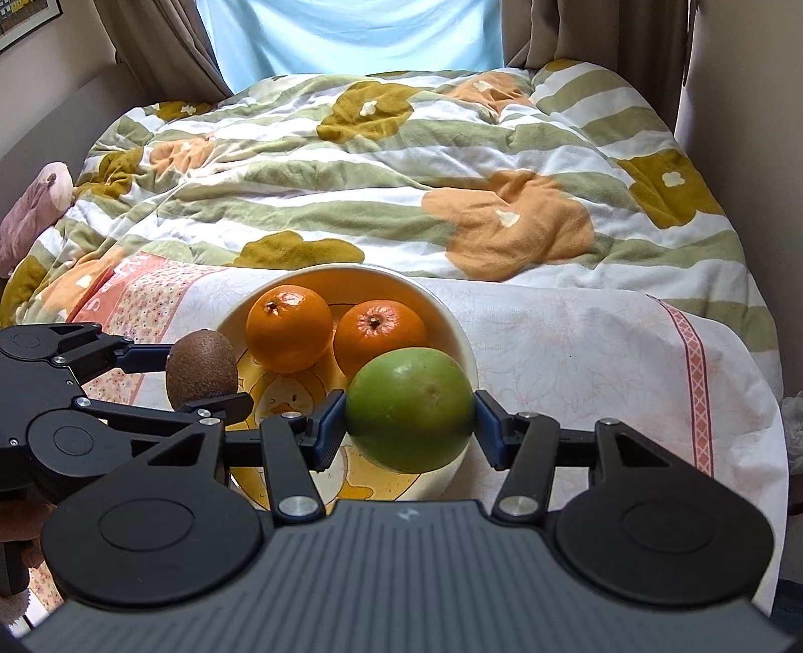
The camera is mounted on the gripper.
How far away from the viewer does the brown kiwi sit in cm? Round it.
Answer: ~19 cm
How far away from the viewer does the large green apple sit in cm? Round it.
Answer: ~12 cm
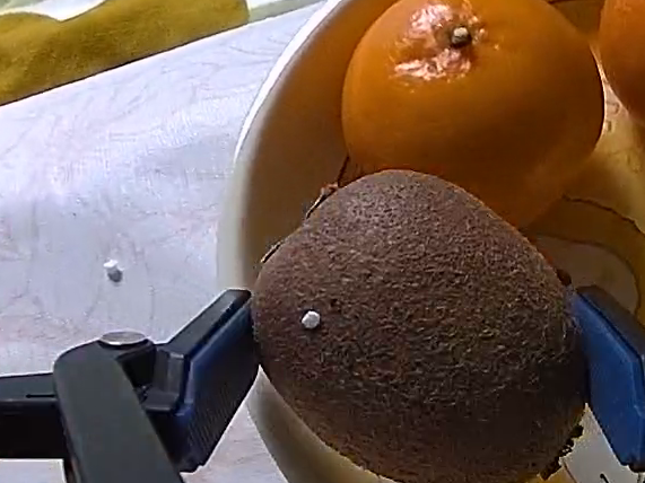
How far away from the viewer does the brown kiwi sit in cm? Round it.
Answer: ~12 cm
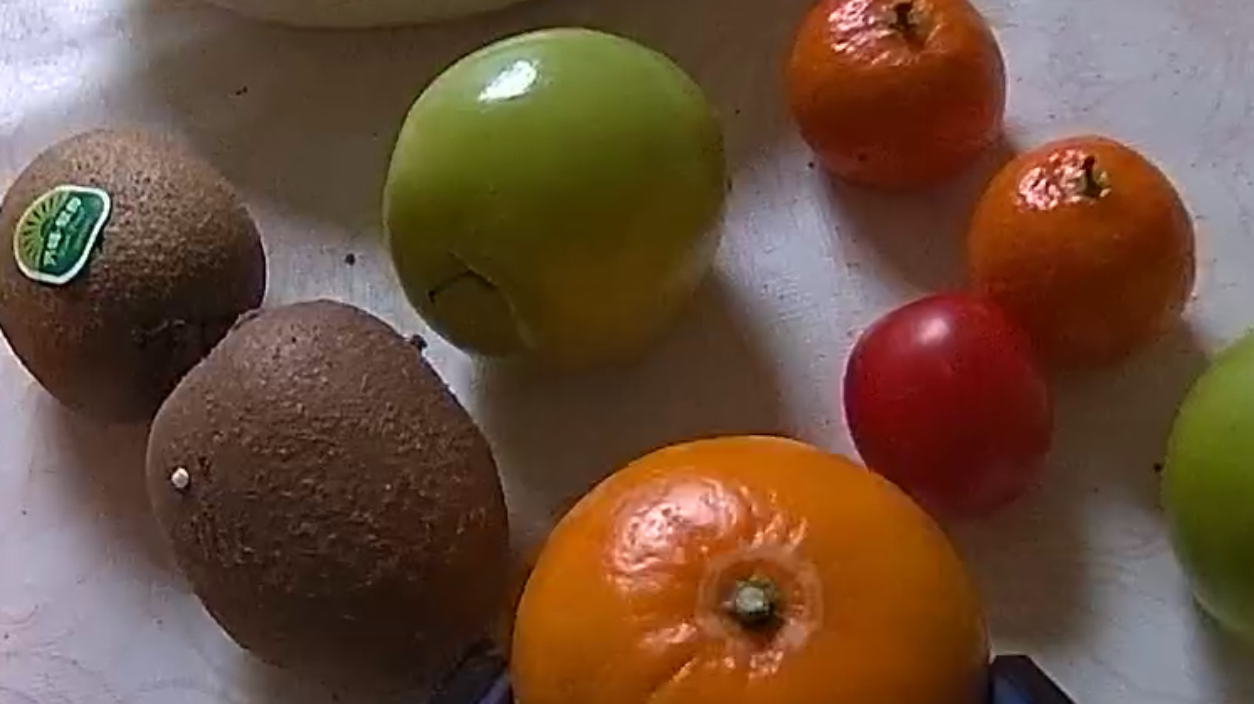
How far away from the viewer does the large green apple located at (558, 182) sit in cm? Round it.
Answer: ~18 cm
